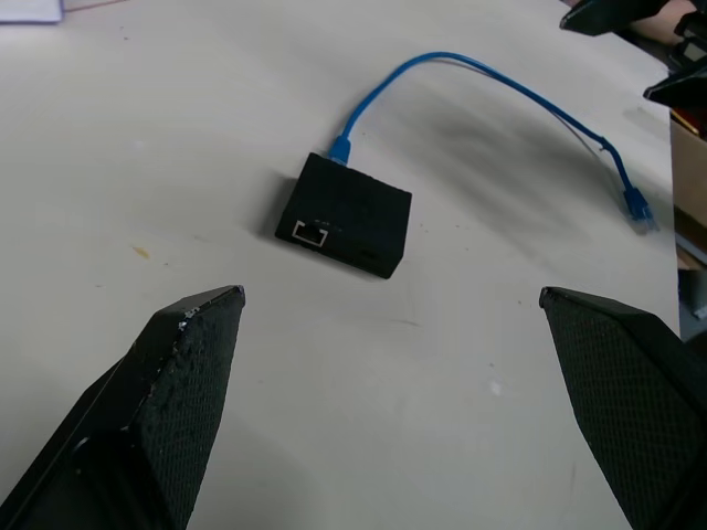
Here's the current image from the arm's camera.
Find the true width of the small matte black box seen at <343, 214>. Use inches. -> Close to 2.1 in.
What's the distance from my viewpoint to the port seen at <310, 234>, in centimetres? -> Approximately 18.6 cm.
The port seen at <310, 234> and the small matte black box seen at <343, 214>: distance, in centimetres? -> My estimate is 1.7 cm.
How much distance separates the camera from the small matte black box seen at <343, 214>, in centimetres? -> Maybe 19.0 cm.
